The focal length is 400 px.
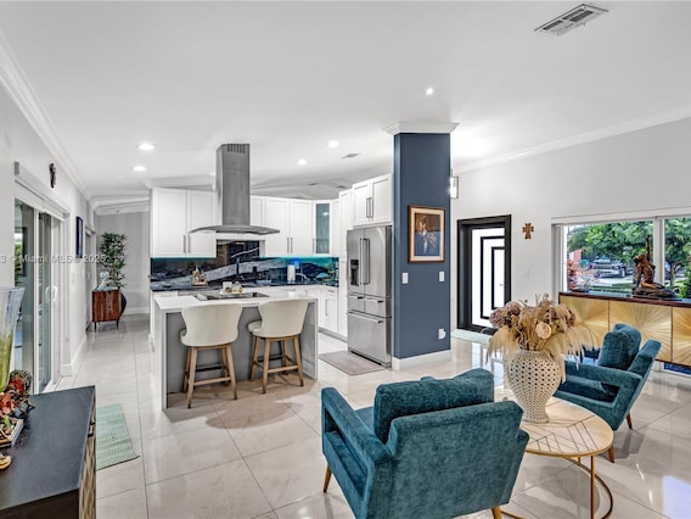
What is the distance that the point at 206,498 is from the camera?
2.29m

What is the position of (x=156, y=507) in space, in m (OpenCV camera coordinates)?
(-1.04, 1.36, 2.21)

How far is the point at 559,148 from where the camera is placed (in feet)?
17.1

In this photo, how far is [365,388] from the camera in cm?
412

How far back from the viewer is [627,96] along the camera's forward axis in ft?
12.4

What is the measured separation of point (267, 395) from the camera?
3906 mm

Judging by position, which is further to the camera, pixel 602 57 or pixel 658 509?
pixel 602 57

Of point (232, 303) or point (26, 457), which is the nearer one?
point (26, 457)

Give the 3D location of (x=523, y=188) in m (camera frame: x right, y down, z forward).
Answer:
(2.49, -1.00, 5.70)

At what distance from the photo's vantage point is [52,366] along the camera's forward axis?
421 centimetres

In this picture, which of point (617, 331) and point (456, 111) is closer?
point (617, 331)

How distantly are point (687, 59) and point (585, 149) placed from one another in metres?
1.90

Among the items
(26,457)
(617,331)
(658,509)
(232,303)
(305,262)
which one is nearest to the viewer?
(26,457)

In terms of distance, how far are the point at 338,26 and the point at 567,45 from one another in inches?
63.8

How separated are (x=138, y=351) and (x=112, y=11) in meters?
4.84

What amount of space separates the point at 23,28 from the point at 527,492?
385cm

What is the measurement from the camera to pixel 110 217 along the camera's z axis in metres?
9.10

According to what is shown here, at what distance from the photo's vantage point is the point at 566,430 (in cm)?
217

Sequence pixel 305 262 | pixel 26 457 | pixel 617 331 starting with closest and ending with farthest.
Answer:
pixel 26 457, pixel 617 331, pixel 305 262

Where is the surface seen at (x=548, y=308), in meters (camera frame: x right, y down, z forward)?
(1.10, 0.27, 2.21)

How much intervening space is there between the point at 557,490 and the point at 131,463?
2673mm

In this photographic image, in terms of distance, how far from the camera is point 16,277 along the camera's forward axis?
2902 millimetres

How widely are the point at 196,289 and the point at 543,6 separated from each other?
5715 millimetres
